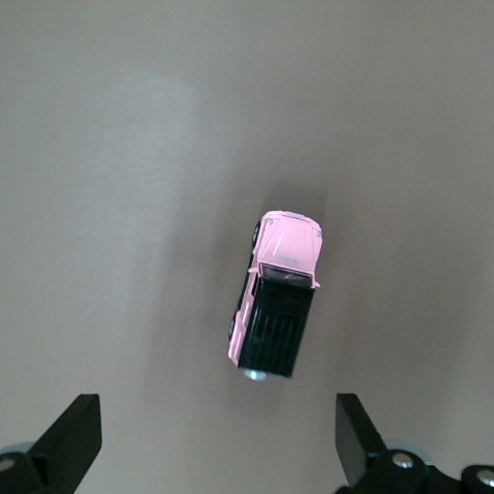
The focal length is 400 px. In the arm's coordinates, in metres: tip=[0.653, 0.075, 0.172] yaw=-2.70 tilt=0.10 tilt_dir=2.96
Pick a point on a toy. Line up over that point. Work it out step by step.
Toy: pixel (267, 326)
Where the gripper would land: (215, 296)
Offset right in the image ≈ 0.037 m
Offset up in the image ≈ -0.012 m
Image right, in the arm's axes = (cos(yaw), sin(yaw)) = (cos(-2.70), sin(-2.70)) = (-0.904, -0.427)
Image up, in the arm's axes = (-sin(yaw), cos(yaw)) = (0.427, -0.904)
Move = offset right × image right + offset up × image up = 0.037 × (-0.904, -0.427) + (-0.012) × (0.427, -0.904) = (-0.039, -0.005) m
Target = tip + move = (0.653, 0.075) + (-0.039, -0.005) = (0.614, 0.070) m
Distance to move = √((-0.039)² + (-0.005)²) = 0.039 m
Lined up before the move (within 0.02 m)? 0.039 ≥ 0.02, so no
